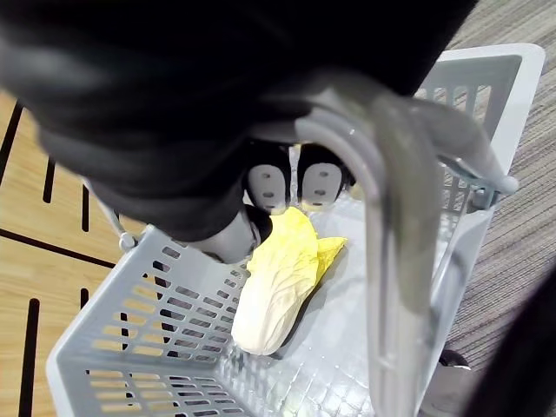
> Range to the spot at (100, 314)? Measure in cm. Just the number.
25.3
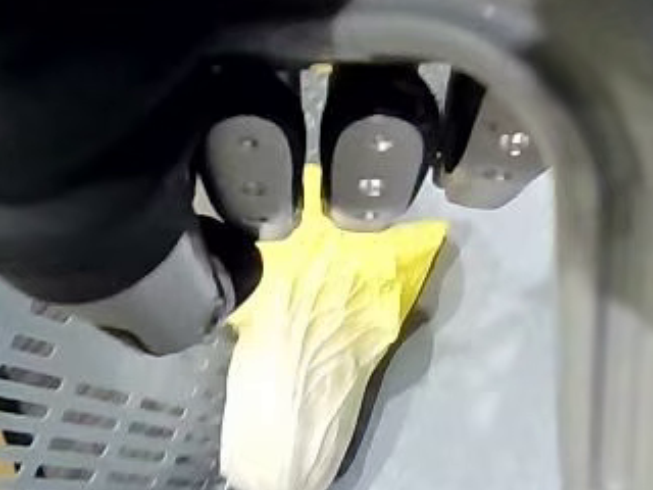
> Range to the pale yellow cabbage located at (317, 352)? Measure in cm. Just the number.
30.7
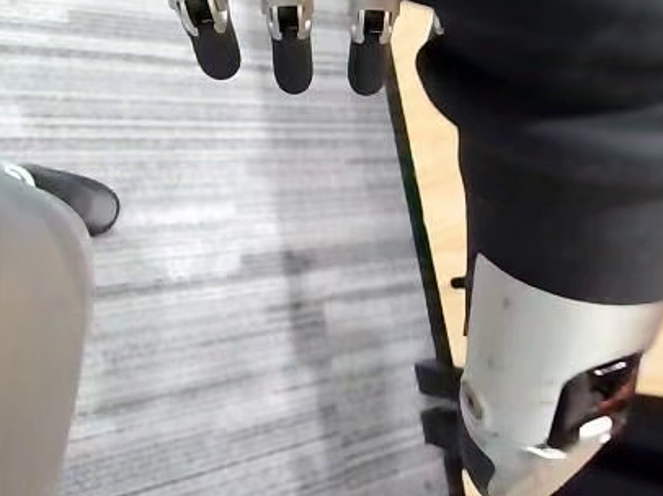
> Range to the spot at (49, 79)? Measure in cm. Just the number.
57.1
